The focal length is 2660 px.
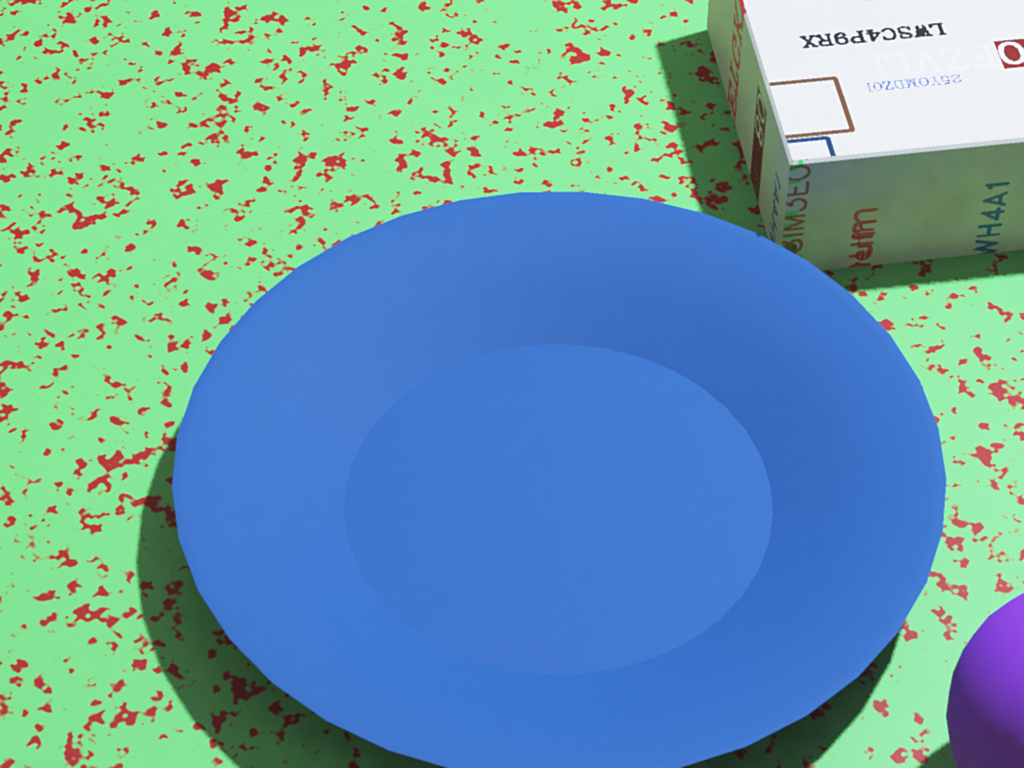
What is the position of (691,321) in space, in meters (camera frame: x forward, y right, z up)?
(0.645, 0.044, 0.015)

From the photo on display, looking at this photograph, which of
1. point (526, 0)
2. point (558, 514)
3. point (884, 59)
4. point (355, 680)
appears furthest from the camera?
point (526, 0)

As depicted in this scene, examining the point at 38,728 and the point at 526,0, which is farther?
the point at 526,0

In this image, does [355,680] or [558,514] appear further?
[558,514]

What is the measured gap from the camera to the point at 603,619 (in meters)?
0.591

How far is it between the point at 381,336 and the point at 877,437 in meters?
0.121

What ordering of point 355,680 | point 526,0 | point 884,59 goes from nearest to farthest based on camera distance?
point 355,680
point 884,59
point 526,0

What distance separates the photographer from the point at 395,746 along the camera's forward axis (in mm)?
550

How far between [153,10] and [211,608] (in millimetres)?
227

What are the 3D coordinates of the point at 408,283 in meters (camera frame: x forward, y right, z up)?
(0.648, -0.025, 0.024)

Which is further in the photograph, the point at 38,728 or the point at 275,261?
the point at 275,261

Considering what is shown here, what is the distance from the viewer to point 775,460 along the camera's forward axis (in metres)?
0.620

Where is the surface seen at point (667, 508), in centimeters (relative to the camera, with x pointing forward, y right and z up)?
(61.2, 3.6, -2.9)

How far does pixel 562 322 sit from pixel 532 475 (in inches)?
1.87

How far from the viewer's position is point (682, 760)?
21.56 inches

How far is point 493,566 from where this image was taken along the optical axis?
60.1 centimetres

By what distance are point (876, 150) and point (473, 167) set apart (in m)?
0.112

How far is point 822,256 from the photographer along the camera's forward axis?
66.5 centimetres

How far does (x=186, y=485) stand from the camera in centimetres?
59.8

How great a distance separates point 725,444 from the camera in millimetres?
625

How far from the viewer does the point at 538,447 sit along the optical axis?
625mm

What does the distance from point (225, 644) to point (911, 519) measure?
0.509 ft

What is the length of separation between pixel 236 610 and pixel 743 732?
112mm
